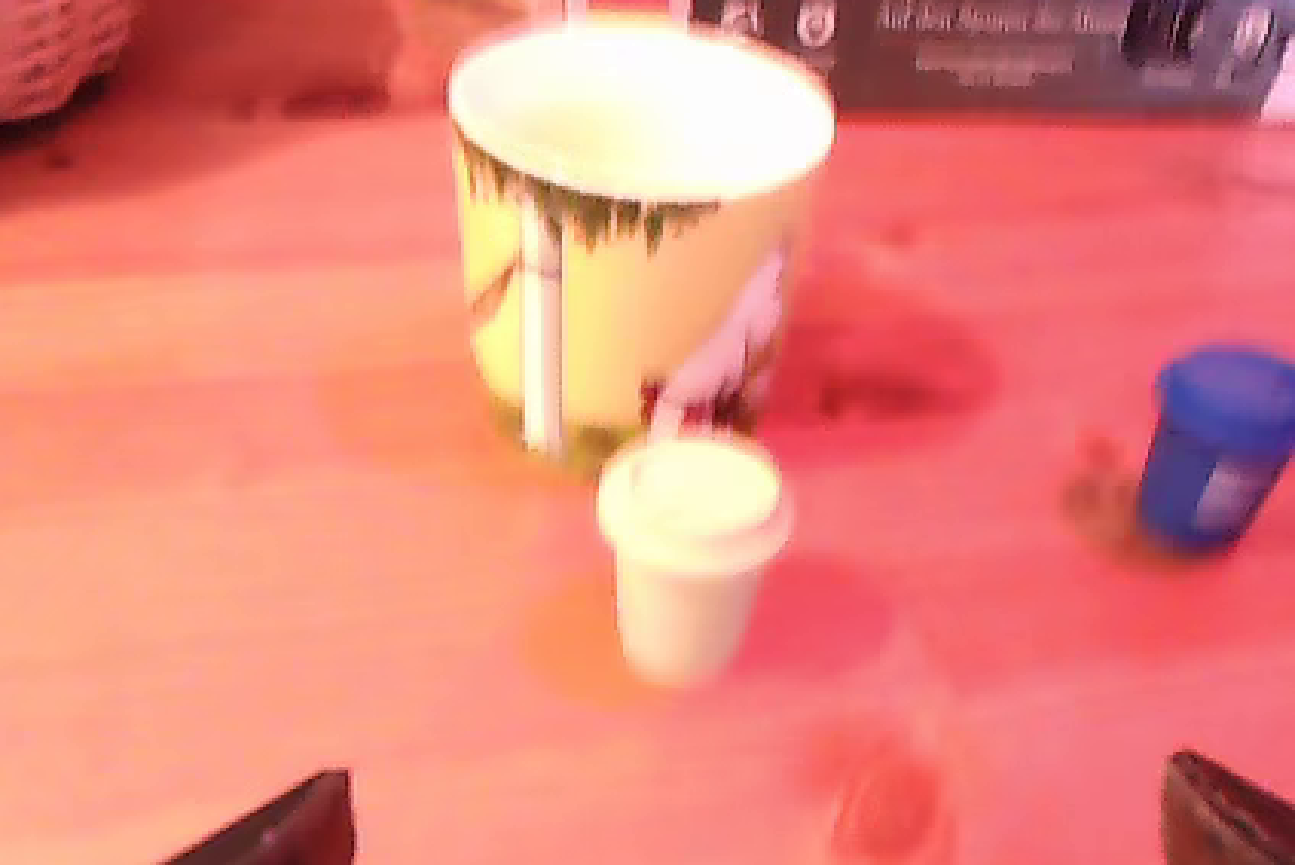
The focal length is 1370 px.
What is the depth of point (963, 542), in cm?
31.6
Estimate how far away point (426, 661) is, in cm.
27.2
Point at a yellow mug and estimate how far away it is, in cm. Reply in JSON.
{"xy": [639, 227], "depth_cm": 27.0}
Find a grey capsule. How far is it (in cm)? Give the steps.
Location: (691, 554)
Edges: (680, 436), (723, 665)
Span in pixels = sqrt((723 - 680)^2 + (665 - 436)^2) = 233 px
Real span ≈ 4.6 cm
Distance from the camera = focal length * real span / span in pixels = 1370 * 4.6 / 233 = 27.0 cm
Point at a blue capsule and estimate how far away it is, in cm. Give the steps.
Location: (1223, 444)
Edges: (1212, 553), (1250, 346)
Span in pixels = sqrt((1250 - 1212)^2 + (553 - 346)^2) = 210 px
Real span ≈ 4.8 cm
Distance from the camera = focal length * real span / span in pixels = 1370 * 4.8 / 210 = 31.3 cm
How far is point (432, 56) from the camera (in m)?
0.50
